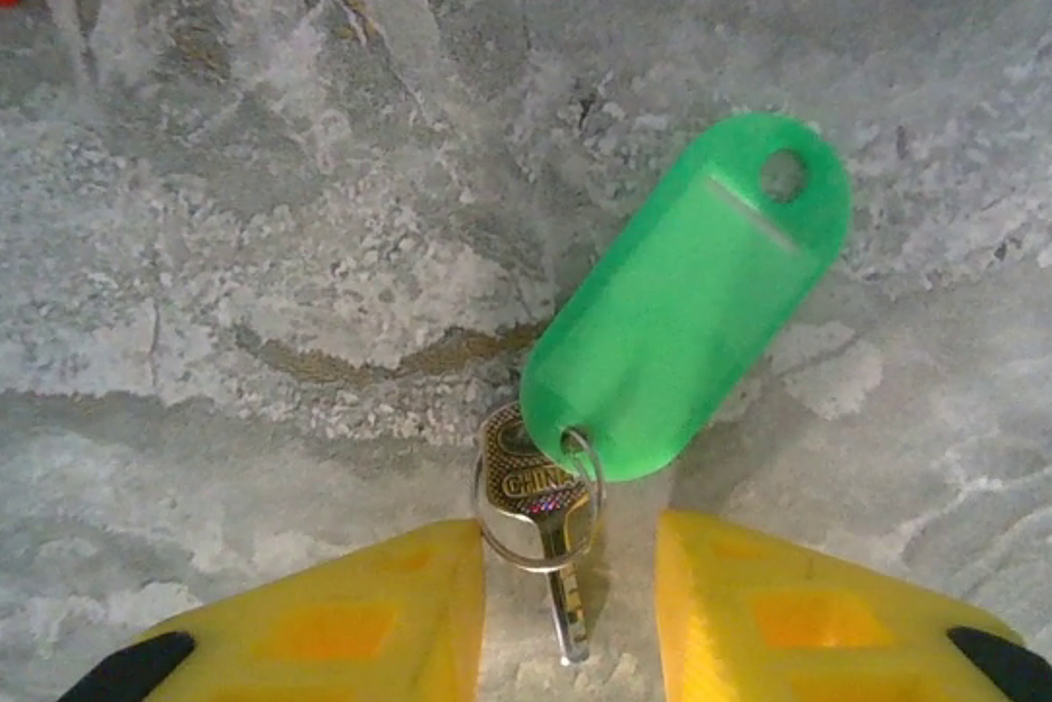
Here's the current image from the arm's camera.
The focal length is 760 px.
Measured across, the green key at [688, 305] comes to 2 cm.
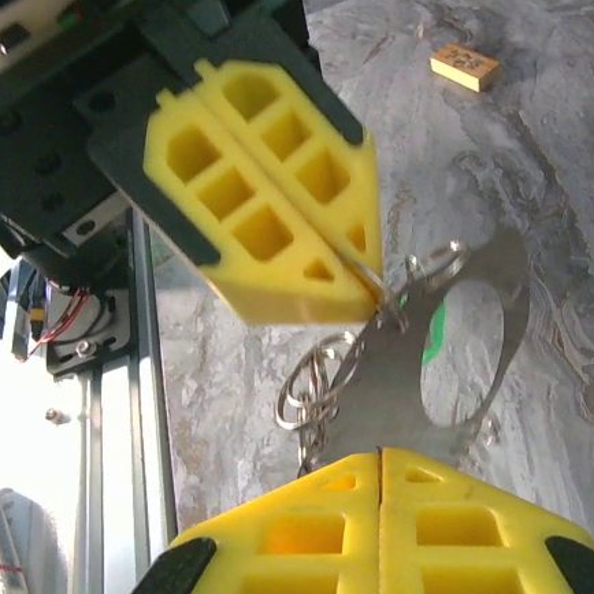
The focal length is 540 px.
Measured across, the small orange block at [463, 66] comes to 3 cm.
